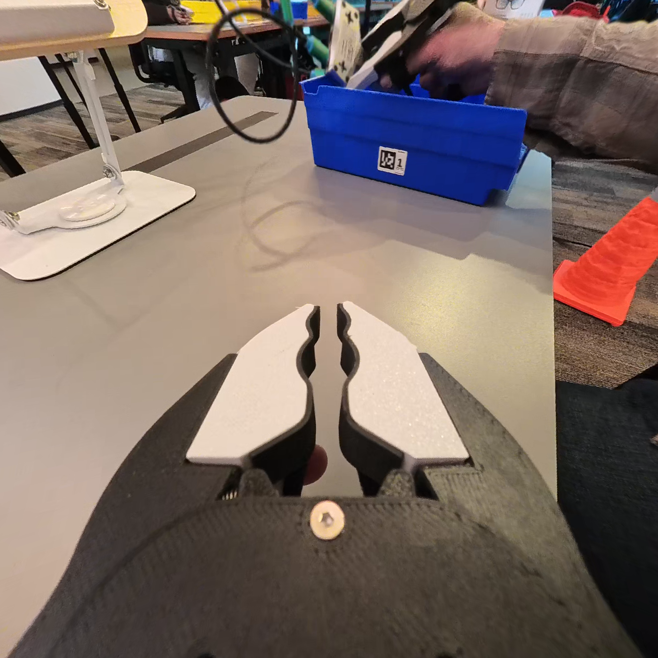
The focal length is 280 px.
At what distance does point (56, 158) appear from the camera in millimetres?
2355

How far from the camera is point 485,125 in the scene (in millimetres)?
289

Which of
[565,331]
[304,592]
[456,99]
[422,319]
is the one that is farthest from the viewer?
[565,331]

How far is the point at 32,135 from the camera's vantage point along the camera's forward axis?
8.948 feet

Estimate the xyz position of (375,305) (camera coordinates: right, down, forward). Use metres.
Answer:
(0.042, -0.021, 0.250)

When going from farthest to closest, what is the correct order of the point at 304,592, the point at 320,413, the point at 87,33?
1. the point at 87,33
2. the point at 320,413
3. the point at 304,592

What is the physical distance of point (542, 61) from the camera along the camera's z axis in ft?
0.90

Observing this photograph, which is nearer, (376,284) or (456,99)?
(376,284)

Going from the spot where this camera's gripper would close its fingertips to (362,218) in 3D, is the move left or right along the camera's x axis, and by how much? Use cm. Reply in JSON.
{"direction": "right", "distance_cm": 4.2}

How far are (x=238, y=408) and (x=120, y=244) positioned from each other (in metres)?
0.34

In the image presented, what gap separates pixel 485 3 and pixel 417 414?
83.20 inches

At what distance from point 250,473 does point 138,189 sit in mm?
481

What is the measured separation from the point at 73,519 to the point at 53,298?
210mm

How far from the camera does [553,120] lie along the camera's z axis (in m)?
0.30

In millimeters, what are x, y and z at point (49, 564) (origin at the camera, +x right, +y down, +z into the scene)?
(-141, 119, 139)

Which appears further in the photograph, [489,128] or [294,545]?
[489,128]

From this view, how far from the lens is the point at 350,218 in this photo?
1.136 feet

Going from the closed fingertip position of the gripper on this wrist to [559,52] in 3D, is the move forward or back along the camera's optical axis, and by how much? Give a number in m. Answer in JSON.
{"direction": "forward", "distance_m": 0.122}

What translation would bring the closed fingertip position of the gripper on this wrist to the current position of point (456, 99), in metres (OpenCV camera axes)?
(0.174, -0.304, 0.235)

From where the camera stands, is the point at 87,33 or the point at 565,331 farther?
the point at 565,331

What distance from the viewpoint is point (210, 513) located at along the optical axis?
50 millimetres

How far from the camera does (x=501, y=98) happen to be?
0.31 meters

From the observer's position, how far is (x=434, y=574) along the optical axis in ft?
0.14

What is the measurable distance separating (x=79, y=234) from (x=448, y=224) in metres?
0.44

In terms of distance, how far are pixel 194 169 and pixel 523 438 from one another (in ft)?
1.79

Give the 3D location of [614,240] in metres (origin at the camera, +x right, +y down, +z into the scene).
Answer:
(1.077, -0.336, 1.042)

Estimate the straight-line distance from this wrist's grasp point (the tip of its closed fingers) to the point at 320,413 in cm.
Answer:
8.1
